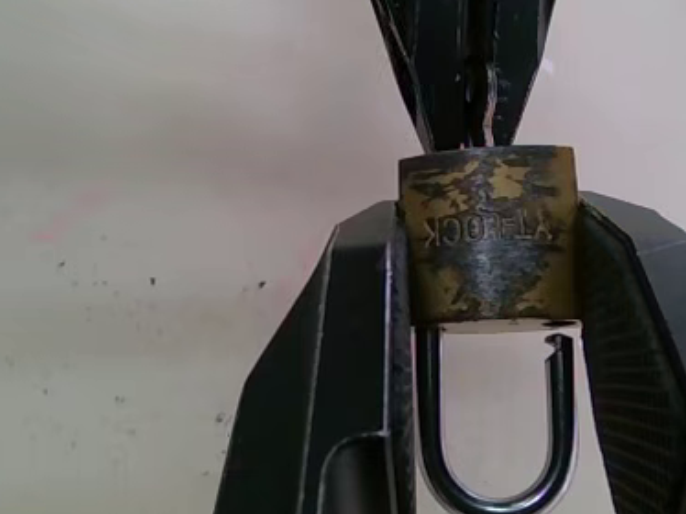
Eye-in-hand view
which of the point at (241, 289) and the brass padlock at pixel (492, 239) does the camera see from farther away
point at (241, 289)
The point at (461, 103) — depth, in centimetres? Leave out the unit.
10.4
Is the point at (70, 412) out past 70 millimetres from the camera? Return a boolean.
True
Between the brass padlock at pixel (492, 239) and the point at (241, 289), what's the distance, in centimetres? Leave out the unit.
9.3
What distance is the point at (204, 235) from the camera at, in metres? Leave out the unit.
0.172
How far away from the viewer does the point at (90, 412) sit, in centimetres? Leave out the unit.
15.1
